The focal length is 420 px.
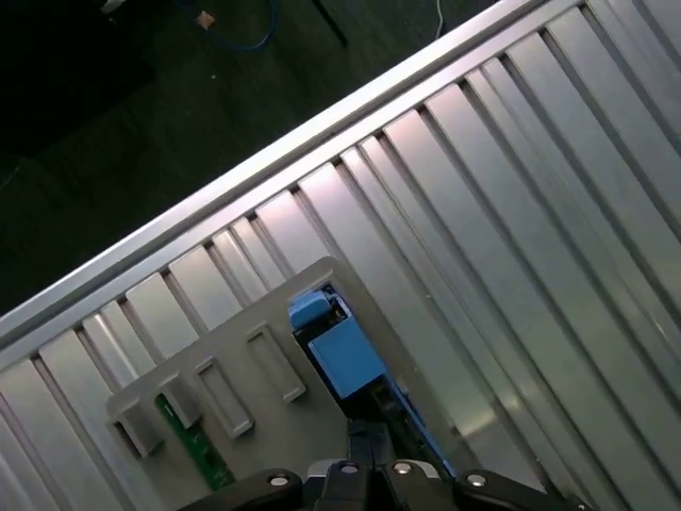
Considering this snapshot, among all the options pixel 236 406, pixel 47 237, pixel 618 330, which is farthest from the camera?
pixel 47 237

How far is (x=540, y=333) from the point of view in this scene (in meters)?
0.327

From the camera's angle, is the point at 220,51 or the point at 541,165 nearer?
the point at 541,165

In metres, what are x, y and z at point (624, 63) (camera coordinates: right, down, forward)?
(0.230, -0.160, 0.338)

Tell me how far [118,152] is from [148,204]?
0.550 ft

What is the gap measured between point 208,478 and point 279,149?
9.62 inches

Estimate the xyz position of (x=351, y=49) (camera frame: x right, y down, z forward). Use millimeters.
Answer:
(30, -597, 1183)

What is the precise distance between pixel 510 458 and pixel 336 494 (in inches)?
11.17

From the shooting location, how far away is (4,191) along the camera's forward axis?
1145 mm

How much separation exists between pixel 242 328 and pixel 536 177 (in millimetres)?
258

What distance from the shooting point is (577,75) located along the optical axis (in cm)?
33.7

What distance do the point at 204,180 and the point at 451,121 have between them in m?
0.945

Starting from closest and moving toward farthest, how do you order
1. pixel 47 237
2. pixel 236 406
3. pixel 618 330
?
1. pixel 236 406
2. pixel 618 330
3. pixel 47 237

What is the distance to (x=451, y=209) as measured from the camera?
1.085 feet

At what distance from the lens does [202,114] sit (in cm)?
115.7

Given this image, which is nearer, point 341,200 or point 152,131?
point 341,200

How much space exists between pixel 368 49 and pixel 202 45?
1.528ft

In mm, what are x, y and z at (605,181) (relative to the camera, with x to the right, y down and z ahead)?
(212, -63, 333)

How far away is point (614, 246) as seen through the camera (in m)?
0.332

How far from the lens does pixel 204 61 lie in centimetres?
116.5

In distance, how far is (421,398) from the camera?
0.319 metres

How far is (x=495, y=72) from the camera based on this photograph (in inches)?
13.20

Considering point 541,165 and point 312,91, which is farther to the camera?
point 312,91
